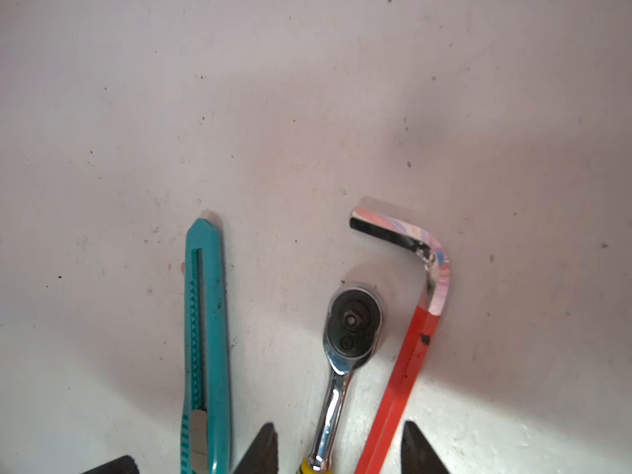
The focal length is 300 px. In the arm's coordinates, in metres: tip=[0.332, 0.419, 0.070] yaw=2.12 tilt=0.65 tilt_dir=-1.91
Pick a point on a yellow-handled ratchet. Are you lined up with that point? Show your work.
Yellow-handled ratchet: at (353, 326)
Spot straight below the gripper: (378, 384)
Gap right in the image ≈ -0.005 m
Gap up in the image ≈ 0.028 m
Image right, in the arm's axes = (cos(yaw), sin(yaw)) = (cos(2.12), sin(2.12)) = (-0.522, 0.853)
Image up, in the arm's axes = (-sin(yaw), cos(yaw)) = (-0.853, -0.522)
Move = gap right × image right + gap up × image up = -0.005 × (-0.522, 0.853) + 0.028 × (-0.853, -0.522) = (-0.021, -0.019) m
Target = tip + move = (0.332, 0.419) + (-0.021, -0.019) = (0.311, 0.400) m
Length of the move = √((-0.021)² + (-0.019)²) = 0.028 m
Lined up (within 0.02 m)? 0.028 ≥ 0.02, so no
